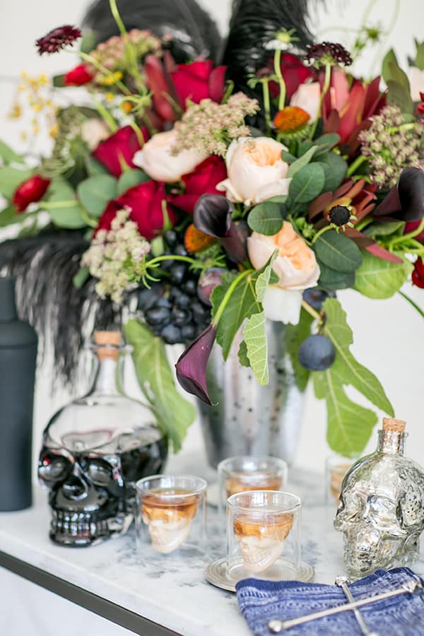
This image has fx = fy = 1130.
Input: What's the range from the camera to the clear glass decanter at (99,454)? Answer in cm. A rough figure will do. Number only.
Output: 101
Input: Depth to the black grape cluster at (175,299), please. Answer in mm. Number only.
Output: 1061
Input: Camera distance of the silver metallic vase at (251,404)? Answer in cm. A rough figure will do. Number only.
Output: 112
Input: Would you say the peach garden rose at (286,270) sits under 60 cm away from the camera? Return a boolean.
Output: false
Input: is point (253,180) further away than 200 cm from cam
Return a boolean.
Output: false
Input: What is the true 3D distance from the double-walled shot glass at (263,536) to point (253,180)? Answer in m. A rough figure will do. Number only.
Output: 0.30
